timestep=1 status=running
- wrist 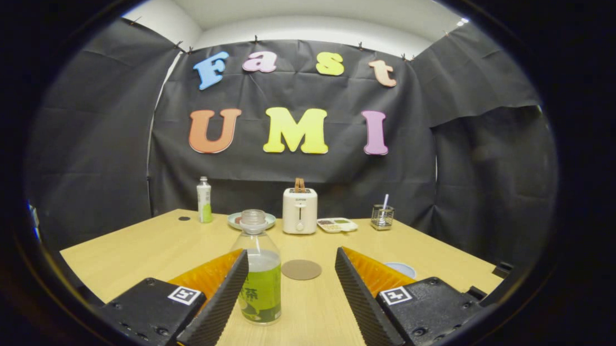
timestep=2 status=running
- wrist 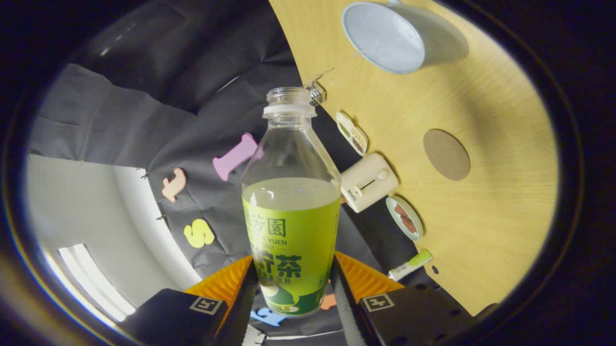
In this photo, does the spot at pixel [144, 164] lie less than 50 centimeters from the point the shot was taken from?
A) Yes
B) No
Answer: B)
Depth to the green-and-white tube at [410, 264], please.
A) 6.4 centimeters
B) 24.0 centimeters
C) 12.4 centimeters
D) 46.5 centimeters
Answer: D)
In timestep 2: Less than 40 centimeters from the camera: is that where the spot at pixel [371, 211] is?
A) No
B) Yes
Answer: A)
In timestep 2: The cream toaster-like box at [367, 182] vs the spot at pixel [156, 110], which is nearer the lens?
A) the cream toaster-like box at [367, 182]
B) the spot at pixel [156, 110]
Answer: A)
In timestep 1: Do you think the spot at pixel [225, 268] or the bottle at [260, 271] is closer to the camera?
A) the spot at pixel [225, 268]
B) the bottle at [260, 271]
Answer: A)
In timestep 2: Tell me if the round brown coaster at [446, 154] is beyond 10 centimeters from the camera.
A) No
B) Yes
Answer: B)
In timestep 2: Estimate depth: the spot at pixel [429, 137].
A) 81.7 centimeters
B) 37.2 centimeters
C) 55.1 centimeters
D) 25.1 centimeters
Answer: D)
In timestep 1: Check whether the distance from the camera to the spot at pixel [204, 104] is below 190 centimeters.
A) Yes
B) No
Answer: A)
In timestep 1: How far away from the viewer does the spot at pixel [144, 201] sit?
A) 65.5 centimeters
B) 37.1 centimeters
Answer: A)
